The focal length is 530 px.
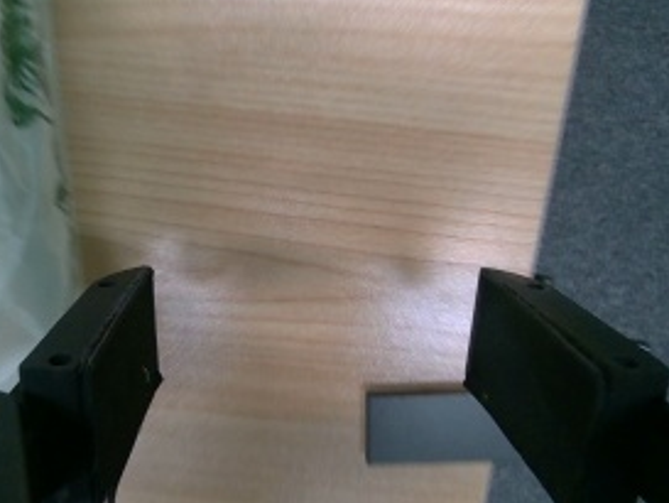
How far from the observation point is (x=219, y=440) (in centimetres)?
14.2

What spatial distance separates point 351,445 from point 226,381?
3.8 centimetres

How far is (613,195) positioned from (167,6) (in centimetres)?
77.4

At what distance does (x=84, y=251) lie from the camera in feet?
0.399

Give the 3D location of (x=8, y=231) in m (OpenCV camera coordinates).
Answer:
(-0.066, -0.004, 0.100)

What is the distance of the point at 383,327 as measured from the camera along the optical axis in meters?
0.136

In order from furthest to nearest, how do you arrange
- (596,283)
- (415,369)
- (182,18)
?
(596,283), (415,369), (182,18)

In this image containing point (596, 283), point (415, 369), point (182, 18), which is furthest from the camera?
point (596, 283)

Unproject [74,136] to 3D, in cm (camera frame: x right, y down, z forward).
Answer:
(-6.1, -2.7, 12.0)

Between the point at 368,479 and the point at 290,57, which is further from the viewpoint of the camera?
the point at 368,479

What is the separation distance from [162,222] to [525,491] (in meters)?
0.925

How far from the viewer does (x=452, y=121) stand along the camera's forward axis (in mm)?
124

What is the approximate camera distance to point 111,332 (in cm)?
7.5

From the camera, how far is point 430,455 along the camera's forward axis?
0.144 m

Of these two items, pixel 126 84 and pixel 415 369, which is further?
pixel 415 369

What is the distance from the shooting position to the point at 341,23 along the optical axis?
11.8cm

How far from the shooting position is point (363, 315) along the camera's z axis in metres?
0.135

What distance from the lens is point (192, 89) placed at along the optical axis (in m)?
0.119

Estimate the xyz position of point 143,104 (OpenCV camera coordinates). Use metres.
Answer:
(-0.044, -0.034, 0.119)

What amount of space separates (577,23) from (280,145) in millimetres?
68

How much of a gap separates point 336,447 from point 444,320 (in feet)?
0.149

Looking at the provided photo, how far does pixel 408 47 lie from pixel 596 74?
705 millimetres

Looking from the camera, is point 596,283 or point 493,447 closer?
point 493,447
